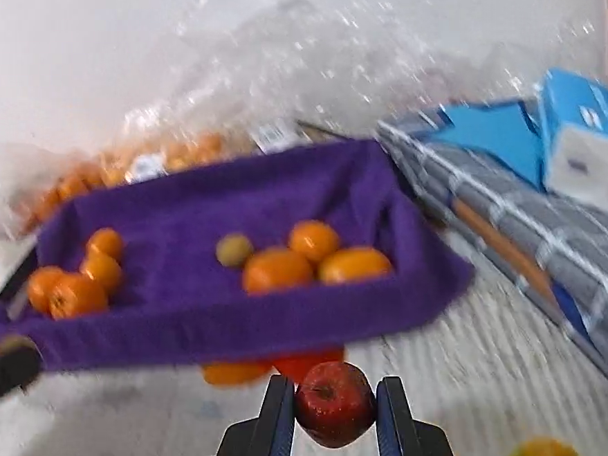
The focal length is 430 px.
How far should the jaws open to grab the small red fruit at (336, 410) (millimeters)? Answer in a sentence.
From the image, the width of the small red fruit at (336, 410) is estimated at 22mm.
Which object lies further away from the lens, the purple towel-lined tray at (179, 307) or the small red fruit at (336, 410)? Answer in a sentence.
Seen from the camera, of the purple towel-lined tray at (179, 307) and the small red fruit at (336, 410) the further one is the purple towel-lined tray.
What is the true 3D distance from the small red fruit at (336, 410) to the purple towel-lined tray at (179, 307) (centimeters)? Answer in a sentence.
The straight-line distance between the small red fruit at (336, 410) and the purple towel-lined tray at (179, 307) is 14.0cm.
